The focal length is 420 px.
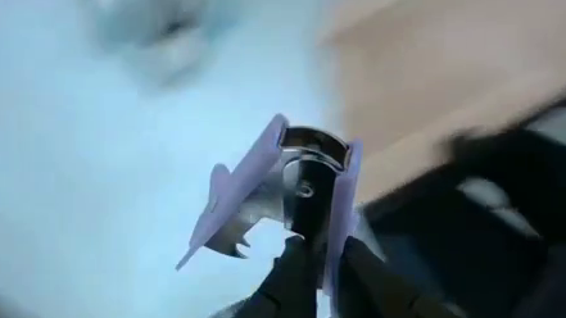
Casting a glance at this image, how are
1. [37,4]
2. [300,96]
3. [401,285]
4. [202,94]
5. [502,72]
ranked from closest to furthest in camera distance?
[401,285] → [37,4] → [202,94] → [300,96] → [502,72]

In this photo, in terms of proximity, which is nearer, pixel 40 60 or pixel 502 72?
pixel 40 60

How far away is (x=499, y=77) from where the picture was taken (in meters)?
0.285

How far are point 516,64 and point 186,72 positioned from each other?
0.730ft

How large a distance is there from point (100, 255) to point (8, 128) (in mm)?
94

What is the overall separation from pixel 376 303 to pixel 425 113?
231 mm

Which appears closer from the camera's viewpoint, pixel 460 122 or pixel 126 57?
pixel 126 57

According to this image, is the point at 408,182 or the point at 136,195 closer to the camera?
the point at 136,195

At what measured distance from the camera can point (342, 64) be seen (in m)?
0.231

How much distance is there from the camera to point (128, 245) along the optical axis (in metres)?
0.249

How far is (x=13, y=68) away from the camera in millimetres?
172

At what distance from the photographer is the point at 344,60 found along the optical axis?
231mm

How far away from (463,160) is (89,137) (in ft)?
0.884

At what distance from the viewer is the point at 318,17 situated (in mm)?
209

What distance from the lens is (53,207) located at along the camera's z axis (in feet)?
0.707

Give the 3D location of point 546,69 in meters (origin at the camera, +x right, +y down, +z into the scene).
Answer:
(0.189, -0.064, 0.299)

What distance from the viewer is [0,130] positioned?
0.607 feet

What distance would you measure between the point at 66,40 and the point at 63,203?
8.8cm

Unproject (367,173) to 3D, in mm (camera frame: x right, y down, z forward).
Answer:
(60, 11, 295)

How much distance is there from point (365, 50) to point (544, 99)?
17.9 cm

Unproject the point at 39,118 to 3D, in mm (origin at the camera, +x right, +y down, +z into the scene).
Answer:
(-110, -18, 188)

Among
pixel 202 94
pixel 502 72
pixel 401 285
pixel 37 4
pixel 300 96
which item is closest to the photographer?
pixel 401 285

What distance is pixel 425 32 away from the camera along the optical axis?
0.784 ft
